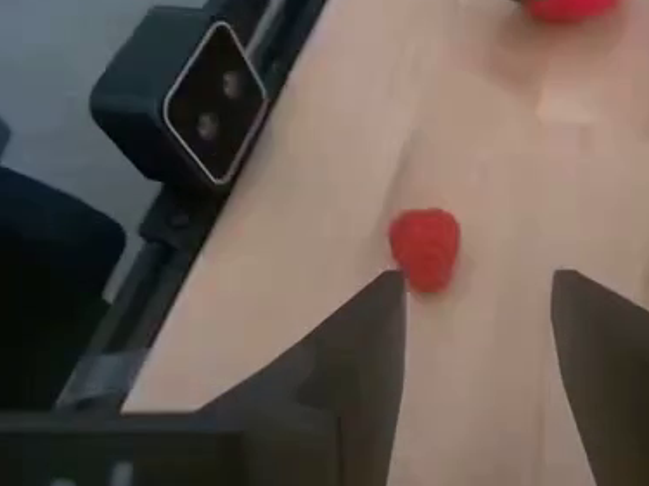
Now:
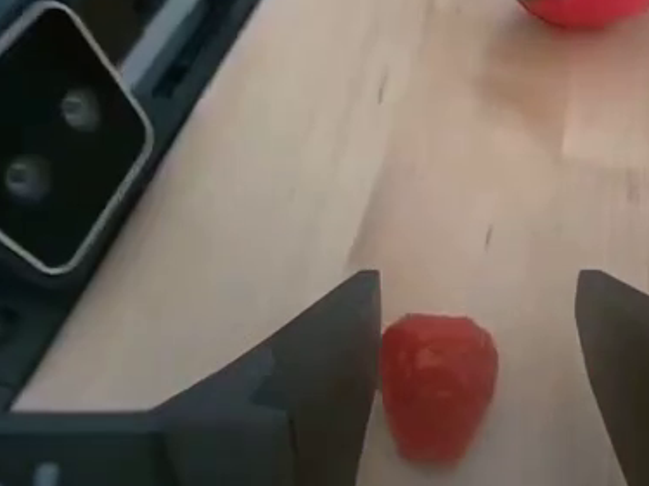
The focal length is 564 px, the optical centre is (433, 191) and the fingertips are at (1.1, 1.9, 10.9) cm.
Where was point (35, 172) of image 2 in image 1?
[210, 123]
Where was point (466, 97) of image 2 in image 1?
[475, 73]
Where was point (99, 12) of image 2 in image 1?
[235, 20]
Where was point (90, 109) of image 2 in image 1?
[234, 84]
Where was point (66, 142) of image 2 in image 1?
[224, 105]
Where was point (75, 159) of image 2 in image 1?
[228, 115]
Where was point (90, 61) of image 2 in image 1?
[237, 55]
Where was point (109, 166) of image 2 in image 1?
[243, 120]
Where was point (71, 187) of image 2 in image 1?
[226, 132]
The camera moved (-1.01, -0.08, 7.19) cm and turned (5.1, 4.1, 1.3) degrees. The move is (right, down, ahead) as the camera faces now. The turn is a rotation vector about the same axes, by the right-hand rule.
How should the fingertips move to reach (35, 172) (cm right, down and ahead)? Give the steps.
In image 1: (210, 123)
Lens distortion: small
Corrected for the turn = (210, 123) rotated by (-5.1, -4.1, -1.3) degrees = (163, 178)
Shift in x = 163 - 35 = 128 px
Pixels from centre = 163 - 433 = -270 px
Depth = (focal length · move right - pixels from centre · move ahead) / shift = (564 · (-1.01) - (-270) · 7.19) / 128 = (-569.64 - (-1941.3)) / 128 = 1371.66 / 128 = 10.7 cm
Right of the camera ≈ -7.7 cm
Down from the camera ≈ -0.4 cm
Offset = (right, down, depth) - fingertips = (-7.7, -0.4, 10.7) - (1.1, 1.9, 10.9) = (-8.8, -2.3, -0.2) cm
Between the fingers? no
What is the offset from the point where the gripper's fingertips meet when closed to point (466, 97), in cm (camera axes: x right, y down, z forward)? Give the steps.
In image 1: (475, 73)
Lens distortion: small
Corrected for the turn = (475, 73) rotated by (-5.1, -4.1, -1.3) degrees = (432, 124)
Shift in x = 432 - 466 = -34 px
Pixels from centre = 432 - 433 = -1 px
Depth = (focal length · move right - pixels from centre · move ahead) / shift = (564 · (-1.01) - (-1) · 7.19) / (-34) = (-569.64 - (-7.19)) / (-34) = -562.45 / (-34) = 16.5 cm
Right of the camera = (x - centre x) · depth / focal length = (466 - 433) · 16.5 / 564 = 1.0 cm
Down from the camera = (y - centre y) · depth / focal length = (97 - 191) · 16.5 / 564 = -2.8 cm
Offset = (right, down, depth) - fingertips = (1.0, -2.8, 16.5) - (1.1, 1.9, 10.9) = (-0.1, -4.7, 5.6) cm
Between the fingers? no
